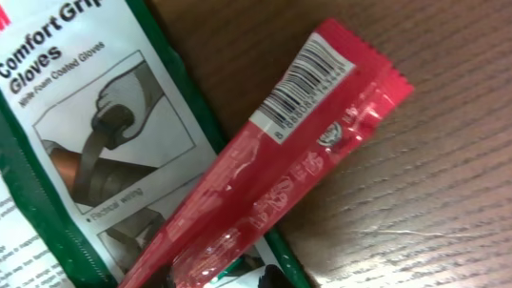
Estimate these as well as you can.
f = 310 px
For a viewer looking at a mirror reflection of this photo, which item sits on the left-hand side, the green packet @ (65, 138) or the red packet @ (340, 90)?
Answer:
The red packet.
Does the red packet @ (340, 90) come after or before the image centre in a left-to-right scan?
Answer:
After.
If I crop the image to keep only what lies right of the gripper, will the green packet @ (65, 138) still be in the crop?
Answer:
No.
